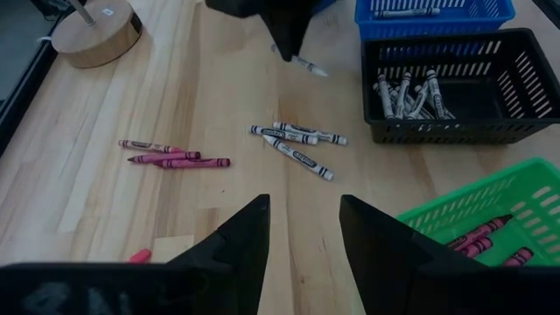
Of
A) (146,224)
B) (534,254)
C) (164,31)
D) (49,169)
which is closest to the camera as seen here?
(534,254)

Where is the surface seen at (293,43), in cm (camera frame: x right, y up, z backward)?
(1.3, 13.1, -31.8)

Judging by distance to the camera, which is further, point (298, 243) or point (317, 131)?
point (317, 131)

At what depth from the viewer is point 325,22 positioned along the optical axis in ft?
1.34

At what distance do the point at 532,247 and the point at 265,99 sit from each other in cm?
29.0

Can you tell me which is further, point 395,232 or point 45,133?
point 45,133

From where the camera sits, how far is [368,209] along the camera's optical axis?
9.1cm

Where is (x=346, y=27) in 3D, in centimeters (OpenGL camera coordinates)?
(8.9, 18.5, -39.4)

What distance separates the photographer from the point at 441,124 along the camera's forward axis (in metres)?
0.24

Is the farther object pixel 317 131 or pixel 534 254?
pixel 317 131

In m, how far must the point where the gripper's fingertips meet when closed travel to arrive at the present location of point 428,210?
0.13

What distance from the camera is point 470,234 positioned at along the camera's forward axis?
8.89 inches

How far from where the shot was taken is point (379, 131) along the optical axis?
0.26 metres

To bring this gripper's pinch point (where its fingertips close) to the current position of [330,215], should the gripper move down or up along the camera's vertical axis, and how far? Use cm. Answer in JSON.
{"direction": "down", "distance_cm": 3.2}

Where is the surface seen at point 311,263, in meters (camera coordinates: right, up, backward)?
(0.025, -0.089, -0.242)

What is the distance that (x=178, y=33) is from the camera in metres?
0.46

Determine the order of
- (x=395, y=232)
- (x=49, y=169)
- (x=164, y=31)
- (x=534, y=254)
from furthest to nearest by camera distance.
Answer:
(x=164, y=31) → (x=49, y=169) → (x=534, y=254) → (x=395, y=232)

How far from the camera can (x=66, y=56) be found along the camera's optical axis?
0.44 metres

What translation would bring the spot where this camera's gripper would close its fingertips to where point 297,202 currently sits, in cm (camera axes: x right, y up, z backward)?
(0.5, -2.2, -16.4)

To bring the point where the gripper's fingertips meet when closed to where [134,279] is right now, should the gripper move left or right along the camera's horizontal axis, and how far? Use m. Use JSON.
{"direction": "left", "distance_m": 0.028}

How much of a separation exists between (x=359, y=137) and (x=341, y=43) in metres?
0.16

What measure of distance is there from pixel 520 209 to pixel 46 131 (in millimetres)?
548

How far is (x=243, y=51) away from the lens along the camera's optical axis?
1.330 feet

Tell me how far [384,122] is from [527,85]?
14.0 cm

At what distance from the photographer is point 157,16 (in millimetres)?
496

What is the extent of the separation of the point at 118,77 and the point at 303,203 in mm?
349

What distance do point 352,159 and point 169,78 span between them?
0.28 meters
